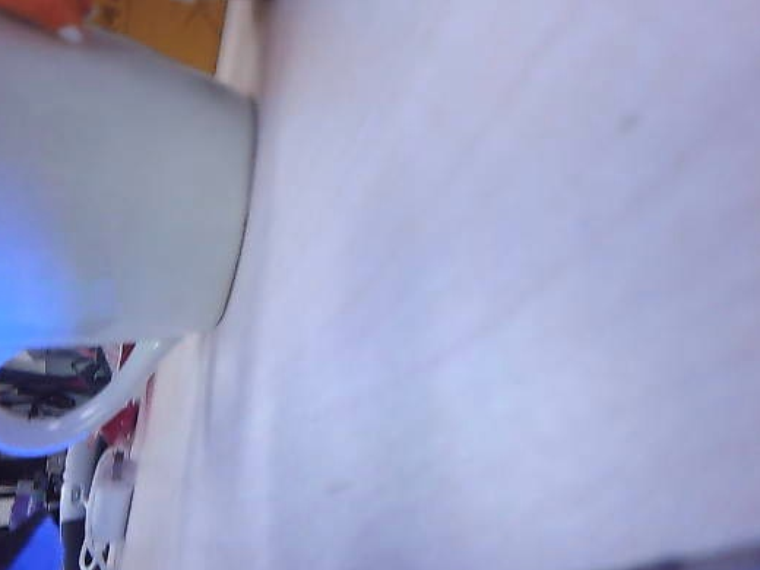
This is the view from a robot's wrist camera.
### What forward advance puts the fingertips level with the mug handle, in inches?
3.3 inches or so.

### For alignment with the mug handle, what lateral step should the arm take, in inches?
Maybe 4.0 inches to the left.

